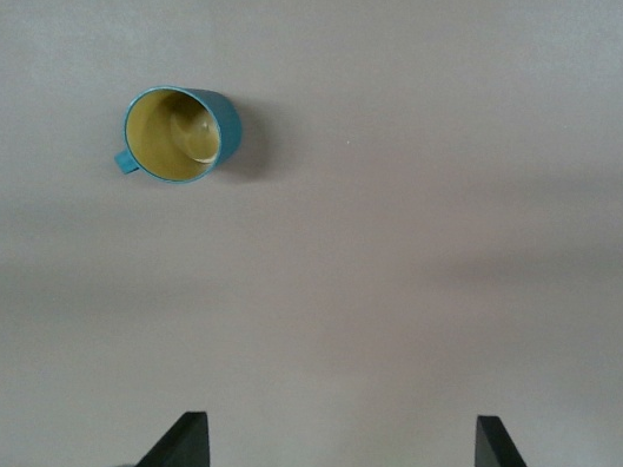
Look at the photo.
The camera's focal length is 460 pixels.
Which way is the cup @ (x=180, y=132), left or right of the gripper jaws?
left
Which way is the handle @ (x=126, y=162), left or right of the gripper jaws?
left
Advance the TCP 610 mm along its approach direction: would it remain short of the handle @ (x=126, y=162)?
no
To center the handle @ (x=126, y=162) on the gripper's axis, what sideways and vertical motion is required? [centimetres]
left by 21.1 cm / up by 11.8 cm
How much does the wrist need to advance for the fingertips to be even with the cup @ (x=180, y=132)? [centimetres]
approx. 33.7 cm
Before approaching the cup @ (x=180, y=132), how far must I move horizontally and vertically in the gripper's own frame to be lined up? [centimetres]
left by 19.2 cm / up by 15.5 cm
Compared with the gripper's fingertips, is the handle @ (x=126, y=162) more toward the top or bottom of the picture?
top
